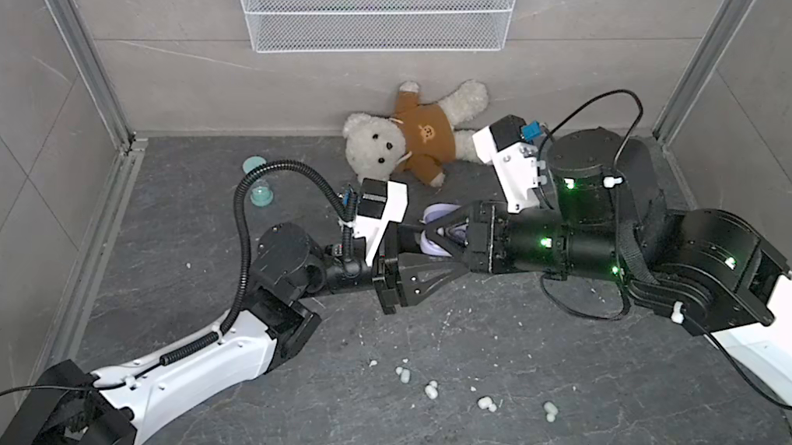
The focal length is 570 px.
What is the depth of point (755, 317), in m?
0.380
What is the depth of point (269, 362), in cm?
59.6
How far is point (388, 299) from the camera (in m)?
0.601
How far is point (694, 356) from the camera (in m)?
0.919
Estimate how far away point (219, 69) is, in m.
1.133
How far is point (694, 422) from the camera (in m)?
0.852
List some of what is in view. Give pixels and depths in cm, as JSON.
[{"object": "white teddy bear brown shirt", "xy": [376, 147], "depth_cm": 108.9}]
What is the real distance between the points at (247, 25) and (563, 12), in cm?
57.7
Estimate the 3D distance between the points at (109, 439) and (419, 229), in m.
0.355
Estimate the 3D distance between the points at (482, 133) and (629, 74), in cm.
75.1
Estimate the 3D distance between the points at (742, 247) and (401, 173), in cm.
77.1
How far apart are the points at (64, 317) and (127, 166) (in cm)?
34.1
